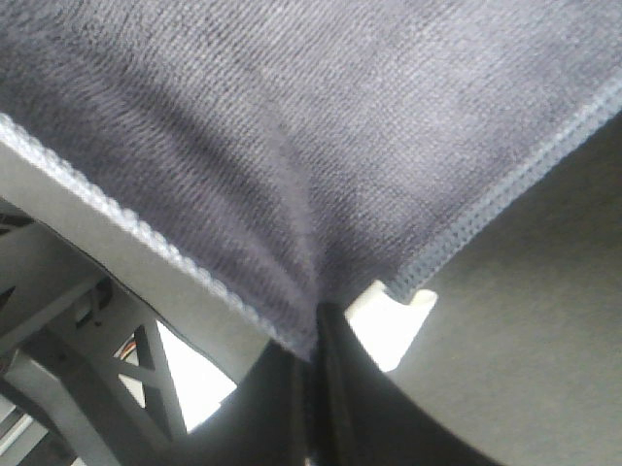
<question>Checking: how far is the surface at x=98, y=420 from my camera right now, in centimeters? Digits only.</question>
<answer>38.7</answer>
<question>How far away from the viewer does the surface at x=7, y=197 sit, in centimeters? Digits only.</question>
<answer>23.4</answer>
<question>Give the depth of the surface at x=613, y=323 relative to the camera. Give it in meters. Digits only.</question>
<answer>0.155</answer>
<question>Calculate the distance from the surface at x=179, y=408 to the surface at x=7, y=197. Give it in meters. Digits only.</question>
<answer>0.270</answer>
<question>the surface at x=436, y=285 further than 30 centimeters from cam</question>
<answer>no</answer>
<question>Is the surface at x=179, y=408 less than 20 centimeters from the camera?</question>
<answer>no</answer>
